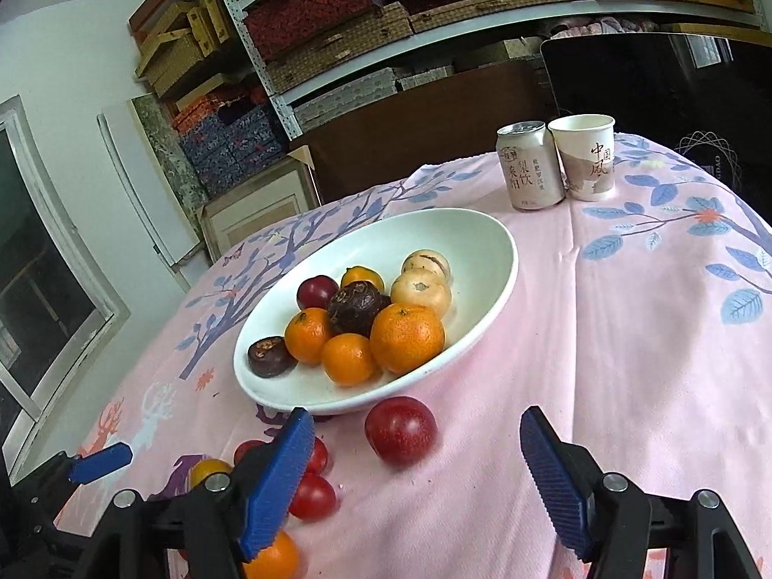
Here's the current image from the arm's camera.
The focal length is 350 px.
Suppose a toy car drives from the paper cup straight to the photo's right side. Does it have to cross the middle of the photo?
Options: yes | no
no
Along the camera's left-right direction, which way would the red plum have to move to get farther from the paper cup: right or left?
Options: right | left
left
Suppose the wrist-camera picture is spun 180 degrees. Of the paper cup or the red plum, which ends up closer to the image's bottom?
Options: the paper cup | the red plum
the paper cup
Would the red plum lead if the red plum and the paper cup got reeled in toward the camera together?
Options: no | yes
yes
